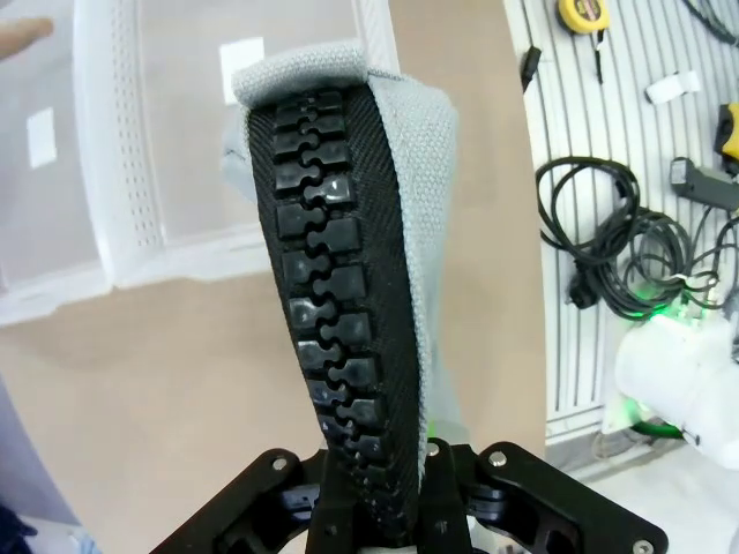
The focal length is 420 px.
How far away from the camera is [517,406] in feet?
1.24

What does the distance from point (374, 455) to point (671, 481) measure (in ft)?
6.50

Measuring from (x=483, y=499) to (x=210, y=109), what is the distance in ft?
1.04

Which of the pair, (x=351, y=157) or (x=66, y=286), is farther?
(x=66, y=286)

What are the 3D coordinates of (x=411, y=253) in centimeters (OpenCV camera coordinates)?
(0.7, -0.5, 7.1)

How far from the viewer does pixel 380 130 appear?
0.226 ft

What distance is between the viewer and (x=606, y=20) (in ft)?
1.21

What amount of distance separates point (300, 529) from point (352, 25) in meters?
0.32

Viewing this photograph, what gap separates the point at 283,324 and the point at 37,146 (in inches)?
11.59

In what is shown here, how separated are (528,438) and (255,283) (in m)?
0.30

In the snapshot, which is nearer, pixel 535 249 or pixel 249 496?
pixel 249 496

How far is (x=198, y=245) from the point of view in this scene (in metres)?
0.32

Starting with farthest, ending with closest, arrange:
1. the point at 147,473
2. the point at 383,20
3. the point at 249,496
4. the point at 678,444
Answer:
1. the point at 678,444
2. the point at 147,473
3. the point at 383,20
4. the point at 249,496

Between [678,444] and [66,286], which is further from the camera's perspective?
[678,444]

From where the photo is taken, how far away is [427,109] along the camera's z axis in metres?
0.08

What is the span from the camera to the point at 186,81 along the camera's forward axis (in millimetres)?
287

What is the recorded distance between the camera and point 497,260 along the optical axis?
34.1cm

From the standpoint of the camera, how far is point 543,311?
354mm

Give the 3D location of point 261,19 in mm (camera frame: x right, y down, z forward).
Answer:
(-87, -209, 277)

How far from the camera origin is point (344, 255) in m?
0.07

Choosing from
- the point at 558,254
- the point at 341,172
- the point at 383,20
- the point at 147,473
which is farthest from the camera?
the point at 558,254

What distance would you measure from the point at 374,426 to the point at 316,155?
4.8cm

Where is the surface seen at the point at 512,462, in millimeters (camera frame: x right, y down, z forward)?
(36, 45, 96)
